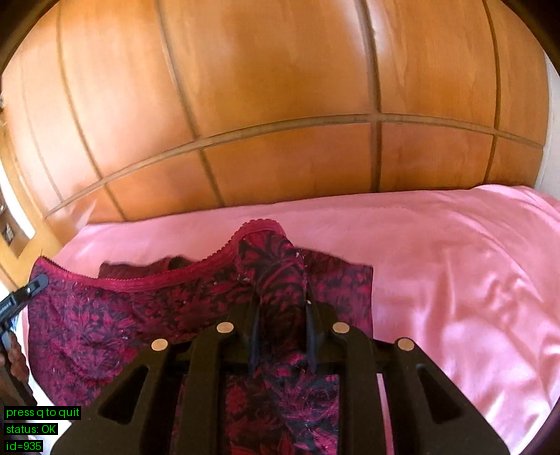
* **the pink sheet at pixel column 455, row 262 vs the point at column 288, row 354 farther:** The pink sheet at pixel column 455, row 262.
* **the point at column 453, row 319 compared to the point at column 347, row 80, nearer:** The point at column 453, row 319.
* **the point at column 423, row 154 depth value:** 389 millimeters.
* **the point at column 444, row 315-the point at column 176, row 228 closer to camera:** The point at column 444, row 315.
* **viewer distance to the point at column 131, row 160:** 430 millimeters.
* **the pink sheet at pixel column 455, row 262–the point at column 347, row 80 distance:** 349 millimeters.
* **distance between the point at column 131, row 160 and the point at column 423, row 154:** 706 millimeters.
